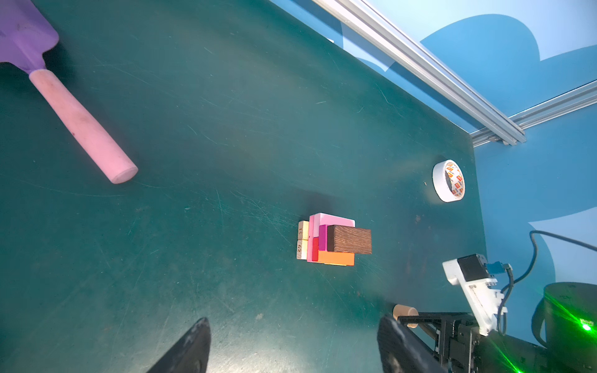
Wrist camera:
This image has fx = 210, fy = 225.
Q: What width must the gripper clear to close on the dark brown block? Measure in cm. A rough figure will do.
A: 3 centimeters
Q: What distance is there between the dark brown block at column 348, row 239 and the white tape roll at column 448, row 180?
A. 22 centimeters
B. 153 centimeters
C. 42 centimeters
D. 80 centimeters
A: C. 42 centimeters
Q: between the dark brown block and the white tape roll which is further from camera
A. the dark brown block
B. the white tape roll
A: B. the white tape roll
